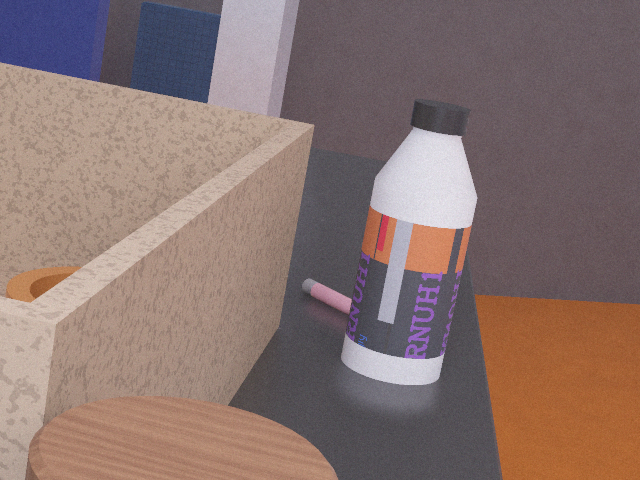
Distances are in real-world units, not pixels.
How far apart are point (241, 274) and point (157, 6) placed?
2243 millimetres

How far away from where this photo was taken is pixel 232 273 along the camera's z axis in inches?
19.97

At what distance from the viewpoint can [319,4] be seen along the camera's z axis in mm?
3002

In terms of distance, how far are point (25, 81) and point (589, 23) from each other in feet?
9.264

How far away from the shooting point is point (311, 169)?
1.201 m

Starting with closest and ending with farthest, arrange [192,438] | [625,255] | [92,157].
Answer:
1. [192,438]
2. [92,157]
3. [625,255]

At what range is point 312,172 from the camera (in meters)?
1.186

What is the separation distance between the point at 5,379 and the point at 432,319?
14.62 inches

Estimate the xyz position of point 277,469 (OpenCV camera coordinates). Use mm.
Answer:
(-9, 51, 265)

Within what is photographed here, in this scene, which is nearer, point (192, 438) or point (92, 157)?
point (192, 438)

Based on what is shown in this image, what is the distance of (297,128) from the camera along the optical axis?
2.119 feet

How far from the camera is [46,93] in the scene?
2.224ft

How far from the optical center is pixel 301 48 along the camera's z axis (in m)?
3.018

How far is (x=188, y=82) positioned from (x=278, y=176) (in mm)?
2180

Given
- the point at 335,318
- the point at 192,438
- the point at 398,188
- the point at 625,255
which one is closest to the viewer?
the point at 192,438

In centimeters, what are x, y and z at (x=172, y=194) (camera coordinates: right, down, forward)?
(-8.4, -2.6, 68.0)

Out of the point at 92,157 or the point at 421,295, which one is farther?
the point at 92,157

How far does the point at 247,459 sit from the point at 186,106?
16.64 inches

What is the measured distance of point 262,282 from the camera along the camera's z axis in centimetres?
59.8

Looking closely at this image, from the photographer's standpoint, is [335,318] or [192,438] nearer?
[192,438]

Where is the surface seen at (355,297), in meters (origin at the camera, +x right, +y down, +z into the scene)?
(0.019, 0.031, 0.648)

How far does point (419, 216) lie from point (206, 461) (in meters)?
0.367

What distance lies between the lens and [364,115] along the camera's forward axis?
3135 mm
